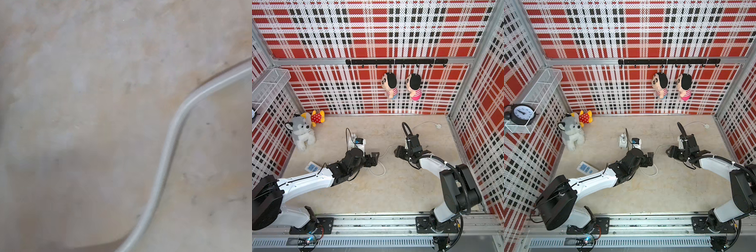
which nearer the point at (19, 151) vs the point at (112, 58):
The point at (112, 58).
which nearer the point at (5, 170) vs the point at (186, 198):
The point at (186, 198).
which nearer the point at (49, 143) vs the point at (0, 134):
The point at (49, 143).
